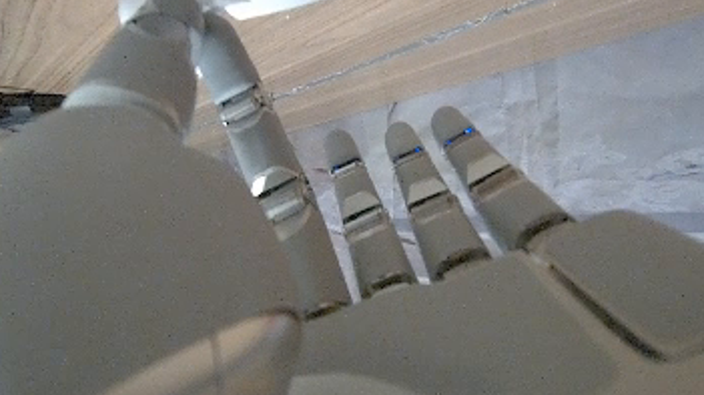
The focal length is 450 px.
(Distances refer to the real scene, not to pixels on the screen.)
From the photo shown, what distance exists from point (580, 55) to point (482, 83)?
12.0 cm

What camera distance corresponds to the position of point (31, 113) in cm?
33.3

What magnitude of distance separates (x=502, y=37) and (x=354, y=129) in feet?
1.256

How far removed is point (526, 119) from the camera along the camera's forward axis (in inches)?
22.81

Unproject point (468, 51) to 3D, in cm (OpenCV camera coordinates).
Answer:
(11.6, -13.6, 45.0)

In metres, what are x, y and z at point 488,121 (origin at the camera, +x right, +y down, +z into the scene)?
(0.183, -0.096, 0.612)

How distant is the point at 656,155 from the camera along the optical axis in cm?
50.0

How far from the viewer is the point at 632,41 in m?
0.514

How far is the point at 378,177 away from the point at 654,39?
40.0cm

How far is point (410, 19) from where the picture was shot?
315 mm

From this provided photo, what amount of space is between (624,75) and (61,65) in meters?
0.557

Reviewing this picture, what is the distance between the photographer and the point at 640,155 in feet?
1.657

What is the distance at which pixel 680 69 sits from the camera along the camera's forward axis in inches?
19.28

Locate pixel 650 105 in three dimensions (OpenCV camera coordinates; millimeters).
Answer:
(327, -94, 506)

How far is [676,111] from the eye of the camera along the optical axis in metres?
0.493

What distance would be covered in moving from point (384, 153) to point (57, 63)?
519 millimetres

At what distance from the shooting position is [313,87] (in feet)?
1.596
